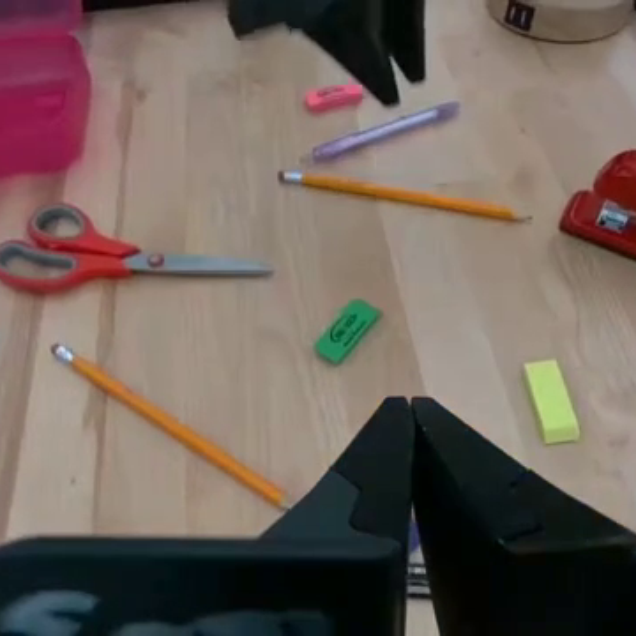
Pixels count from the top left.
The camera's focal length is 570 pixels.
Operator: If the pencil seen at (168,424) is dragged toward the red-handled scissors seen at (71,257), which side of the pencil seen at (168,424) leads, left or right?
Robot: left
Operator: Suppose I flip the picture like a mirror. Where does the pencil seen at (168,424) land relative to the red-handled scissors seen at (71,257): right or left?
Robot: left
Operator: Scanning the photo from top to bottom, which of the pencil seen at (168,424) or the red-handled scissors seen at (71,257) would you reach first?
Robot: the red-handled scissors
